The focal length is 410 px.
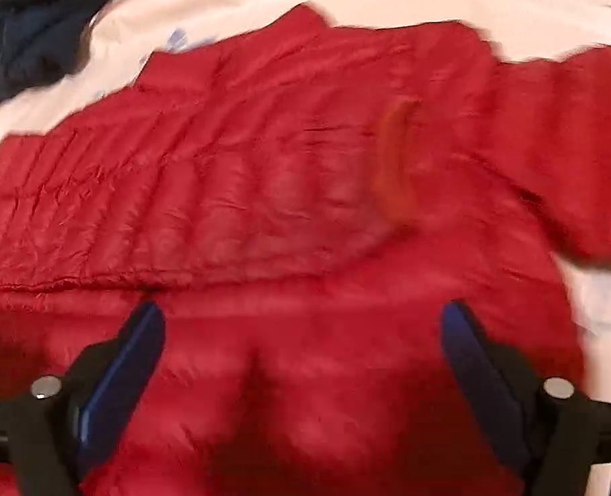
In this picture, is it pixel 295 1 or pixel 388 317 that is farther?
pixel 295 1

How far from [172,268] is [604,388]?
0.680ft

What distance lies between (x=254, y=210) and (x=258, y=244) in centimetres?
1.9

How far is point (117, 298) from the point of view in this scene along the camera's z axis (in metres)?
0.213

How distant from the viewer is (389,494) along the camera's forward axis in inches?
4.85

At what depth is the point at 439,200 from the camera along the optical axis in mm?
184

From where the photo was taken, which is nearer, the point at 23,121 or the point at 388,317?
the point at 388,317

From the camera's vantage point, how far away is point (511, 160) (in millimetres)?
179

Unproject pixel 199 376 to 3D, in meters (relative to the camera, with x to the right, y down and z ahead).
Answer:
(-0.046, 0.057, 0.172)

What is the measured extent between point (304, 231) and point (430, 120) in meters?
0.098

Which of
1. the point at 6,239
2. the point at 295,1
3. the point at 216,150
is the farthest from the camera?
the point at 295,1

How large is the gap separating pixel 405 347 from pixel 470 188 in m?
0.081

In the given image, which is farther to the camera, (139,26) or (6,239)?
(139,26)

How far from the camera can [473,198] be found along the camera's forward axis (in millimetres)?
178

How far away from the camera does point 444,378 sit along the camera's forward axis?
141 millimetres

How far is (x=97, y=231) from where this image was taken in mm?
224

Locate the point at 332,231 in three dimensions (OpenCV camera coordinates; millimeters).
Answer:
(12, -7, 180)

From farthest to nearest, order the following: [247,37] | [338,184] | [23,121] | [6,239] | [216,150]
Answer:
1. [23,121]
2. [247,37]
3. [6,239]
4. [216,150]
5. [338,184]

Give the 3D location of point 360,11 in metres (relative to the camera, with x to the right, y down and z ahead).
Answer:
(0.057, -0.242, 0.374)

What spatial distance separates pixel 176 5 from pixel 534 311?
56.7 centimetres

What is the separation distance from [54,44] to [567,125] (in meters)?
0.655

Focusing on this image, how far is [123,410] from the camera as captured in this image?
84 millimetres

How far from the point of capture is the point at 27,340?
21.2 centimetres
